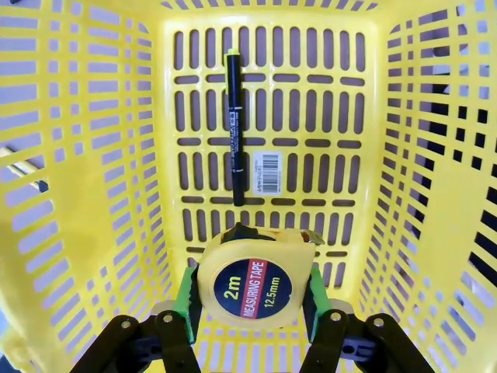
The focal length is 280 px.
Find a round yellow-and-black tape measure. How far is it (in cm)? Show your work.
Position in the image: (256, 280)
Endpoints: (198, 270), (306, 282)
Span in the image = √((306 - 198)² + (282 - 270)²) = 109 px
Physical span ≈ 4.9 cm
Depth = focal length · physical span / span in the image = 280 · 4.9 / 109 = 12.6 cm
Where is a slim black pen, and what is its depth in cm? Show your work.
Position in the image: (234, 123)
Endpoints: (233, 52), (239, 206)
Span in the image = √((239 - 233)² + (206 - 52)²) = 154 px
Physical span ≈ 12.8 cm
Depth = focal length · physical span / span in the image = 280 · 12.8 / 154 = 23.3 cm
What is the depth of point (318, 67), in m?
0.209
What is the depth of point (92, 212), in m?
0.156
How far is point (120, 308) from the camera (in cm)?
18.4
